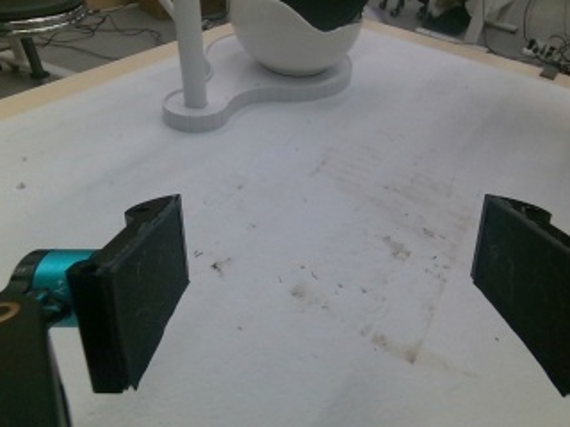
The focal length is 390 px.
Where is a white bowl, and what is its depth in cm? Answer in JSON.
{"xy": [296, 48], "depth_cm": 36.9}
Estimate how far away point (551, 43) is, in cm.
266.0
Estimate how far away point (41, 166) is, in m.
0.28
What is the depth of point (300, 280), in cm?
23.0
